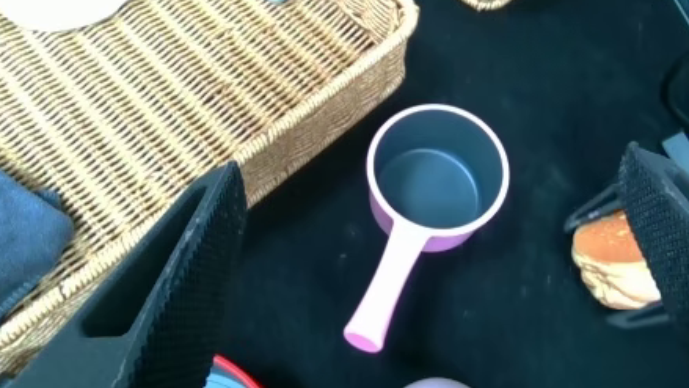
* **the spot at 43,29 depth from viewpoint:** 38.3 cm
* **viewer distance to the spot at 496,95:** 37.9 cm
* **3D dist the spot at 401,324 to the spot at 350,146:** 12.9 cm
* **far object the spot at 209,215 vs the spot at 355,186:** the spot at 355,186
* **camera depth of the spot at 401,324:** 31.8 cm
